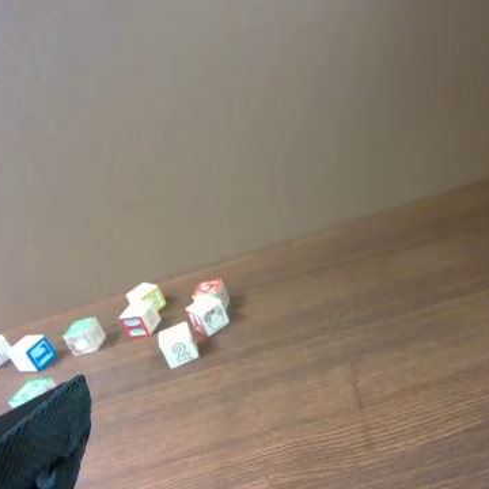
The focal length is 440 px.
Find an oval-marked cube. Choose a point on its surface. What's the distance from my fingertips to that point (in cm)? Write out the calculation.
Where the fingertips would meet: at (301, 405), depth ≈ 9.5 cm
Oval-marked cube: at (33, 353), depth ≈ 49.6 cm
Forward = object depth - fingertip depth = 49.6 - 9.5 = 40.1 cm
Right of the fingertips ≈ -30.5 cm
Down from the fingertips ≈ 9.0 cm
Total distance = sqrt(forward^2 + right^2 + down^2) = sqrt(40.1^2 + (-30.5)^2 + 9.0^2) = 51.2 cm
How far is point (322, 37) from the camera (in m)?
0.536
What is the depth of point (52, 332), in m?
0.581
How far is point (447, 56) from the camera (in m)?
0.570
